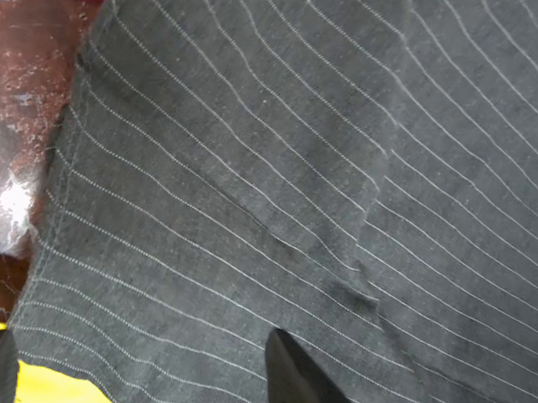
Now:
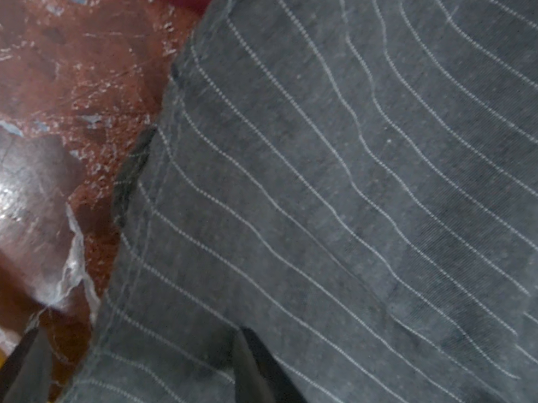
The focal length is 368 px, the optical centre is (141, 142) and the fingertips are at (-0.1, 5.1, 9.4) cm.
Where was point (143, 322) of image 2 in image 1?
[68, 253]
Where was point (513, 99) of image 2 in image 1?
[354, 64]
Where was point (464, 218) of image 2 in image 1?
[321, 157]
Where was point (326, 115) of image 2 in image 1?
[204, 86]
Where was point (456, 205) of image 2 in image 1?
[316, 147]
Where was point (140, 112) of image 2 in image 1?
[65, 89]
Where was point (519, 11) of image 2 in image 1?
out of view
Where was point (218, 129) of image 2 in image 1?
[121, 102]
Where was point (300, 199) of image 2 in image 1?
[192, 152]
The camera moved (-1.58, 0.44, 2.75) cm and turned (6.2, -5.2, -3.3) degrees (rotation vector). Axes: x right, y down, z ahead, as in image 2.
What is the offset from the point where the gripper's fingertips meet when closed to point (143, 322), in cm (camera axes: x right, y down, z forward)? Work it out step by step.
In image 1: (68, 253)
Lens distortion: small
Without the rotation = (68, 253) rotated by (-6.2, 5.2, 3.3) degrees = (93, 292)
Shift in x = 93 − 143 = -50 px
Pixels from centre = 93 − 141 = -48 px
Depth = (focal length × move right − pixels from centre × move ahead) / shift = (368 × (-1.58) − (-48) × 2.75) / (-50) = (-581.44 − (-132)) / (-50) = -449.44 / (-50) = 9.0 cm
Right of the camera ≈ 0.0 cm
Down from the camera ≈ 4.1 cm
Offset = (right, down, depth) − fingertips = (0.0, 4.1, 9.0) − (-0.1, 5.1, 9.4) = (0.1, -1.0, -0.4) cm
Is that point where the fingertips would close? maybe
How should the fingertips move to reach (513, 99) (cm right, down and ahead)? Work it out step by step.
In image 1: (354, 64)
Lens distortion: small
Without the rotation = (354, 64) rotated by (-6.2, 5.2, 3.3) degrees = (401, 115)
Shift in x = 401 − 513 = -112 px
Pixels from centre = 401 − 141 = 260 px
Depth = (focal length × move right − pixels from centre × move ahead) / shift = (368 × (-1.58) − 260 × 2.75) / (-112) = (-581.44 − 715) / (-112) = -1296.44 / (-112) = 11.6 cm
Right of the camera = (x − centre x) × depth / focal length = (513 − 141) × 11.6 / 368 = 11.7 cm
Down from the camera = (y − centre y) × depth / focal length = (99 − 142) × 11.6 / 368 = -1.4 cm
Offset = (right, down, depth) − fingertips = (11.7, -1.4, 11.6) − (-0.1, 5.1, 9.4) = (11.8, -6.5, 2.2) cm
Is that point where the fingertips would close? no
